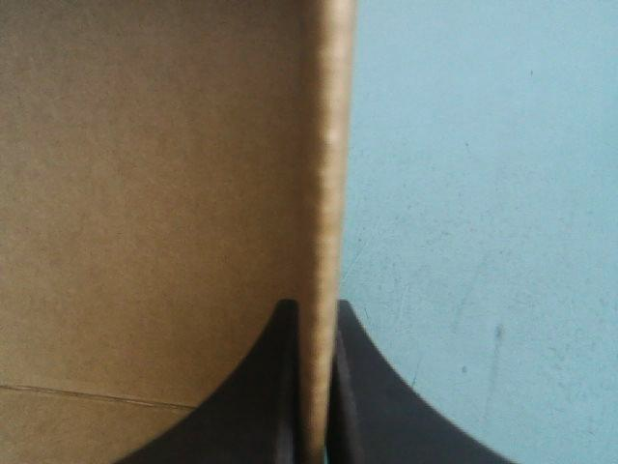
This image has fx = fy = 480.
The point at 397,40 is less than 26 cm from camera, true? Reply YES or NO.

NO

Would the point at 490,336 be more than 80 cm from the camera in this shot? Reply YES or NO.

NO

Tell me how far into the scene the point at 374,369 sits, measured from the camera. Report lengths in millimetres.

87 mm

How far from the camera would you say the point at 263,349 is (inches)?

3.7 in

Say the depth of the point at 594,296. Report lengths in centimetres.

35.8 cm

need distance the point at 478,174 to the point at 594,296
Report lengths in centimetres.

12.3 cm

